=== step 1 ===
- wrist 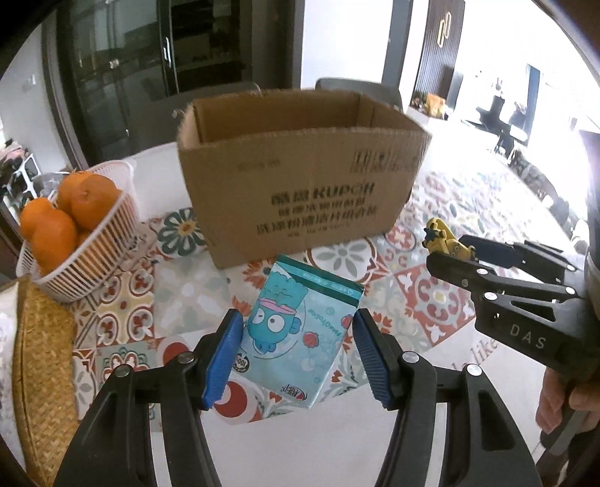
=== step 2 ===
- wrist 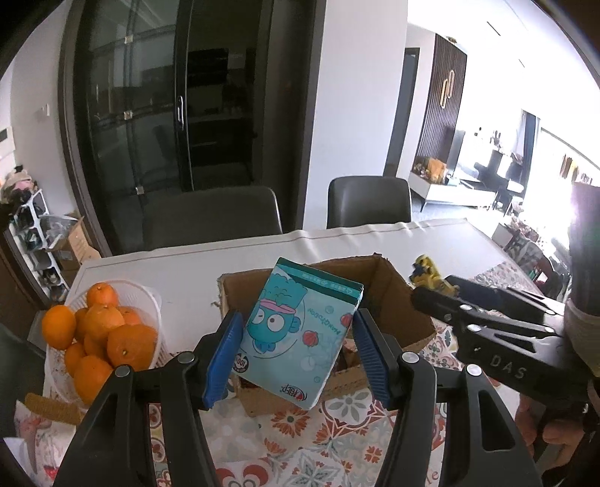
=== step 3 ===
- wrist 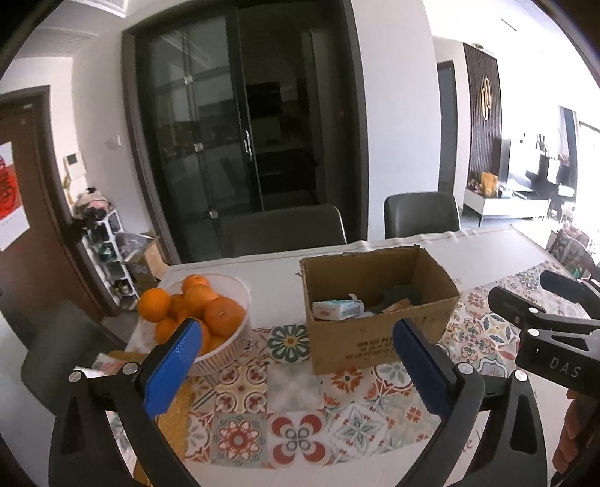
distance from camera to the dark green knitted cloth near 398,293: 16.9 inches
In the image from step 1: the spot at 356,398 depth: 6.9 inches
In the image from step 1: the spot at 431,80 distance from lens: 73.7 inches
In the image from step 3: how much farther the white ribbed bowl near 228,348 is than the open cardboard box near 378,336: 2.4 inches
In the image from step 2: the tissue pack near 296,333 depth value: 4.4 inches
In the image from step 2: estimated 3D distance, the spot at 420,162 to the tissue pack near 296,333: 121.2 inches
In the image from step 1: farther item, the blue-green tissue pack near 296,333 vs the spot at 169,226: the spot at 169,226
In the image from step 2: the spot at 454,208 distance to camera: 104.8 inches
